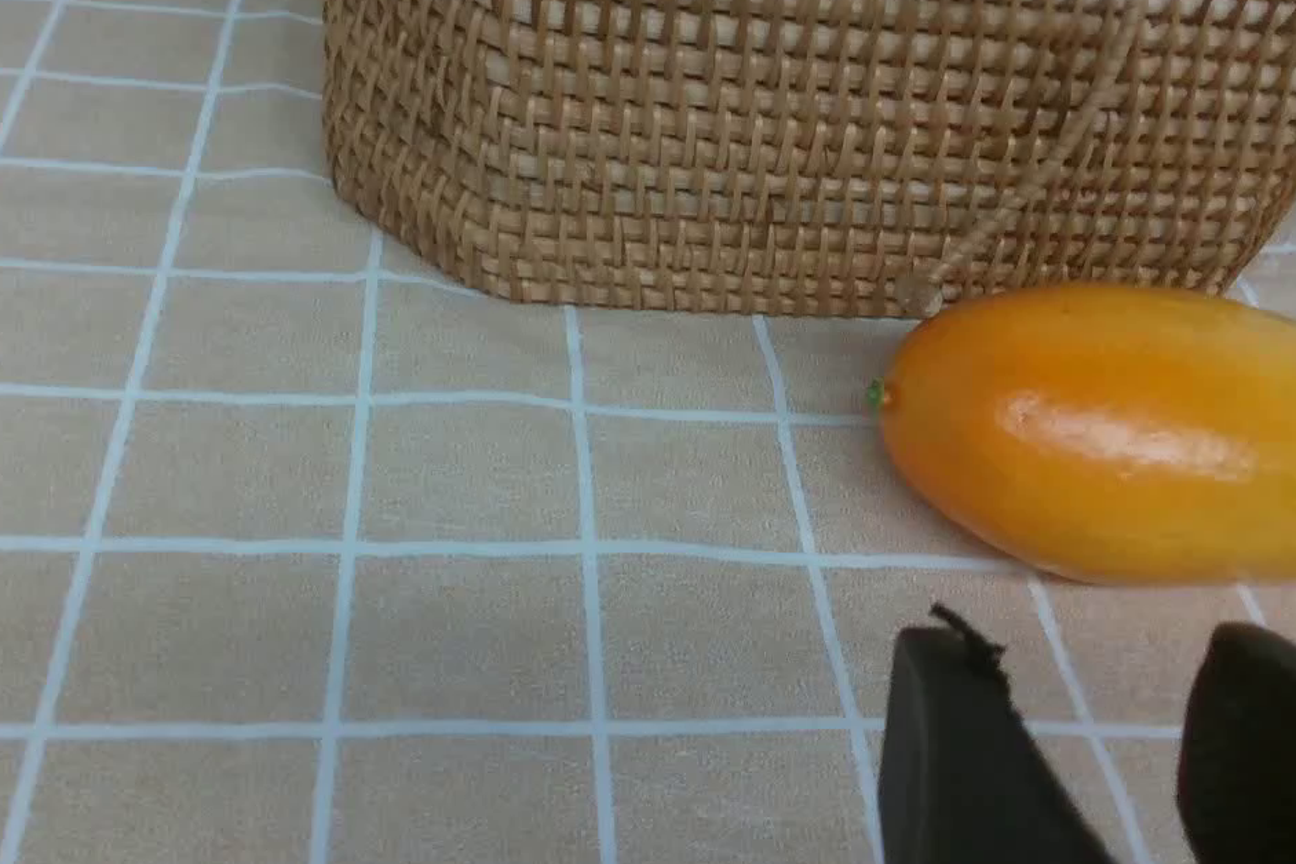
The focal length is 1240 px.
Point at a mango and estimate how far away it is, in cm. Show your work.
Location: (1157, 437)
Edge pixels: (1176, 290), (1176, 583)
Span in pixels = 583 - 290 = 293 px
Physical span: about 6.1 cm
Depth = focal length * physical span / span in pixels = 1240 * 6.1 / 293 = 25.8 cm
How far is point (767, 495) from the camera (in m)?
0.28
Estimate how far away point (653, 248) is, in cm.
28.6
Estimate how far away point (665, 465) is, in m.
0.28
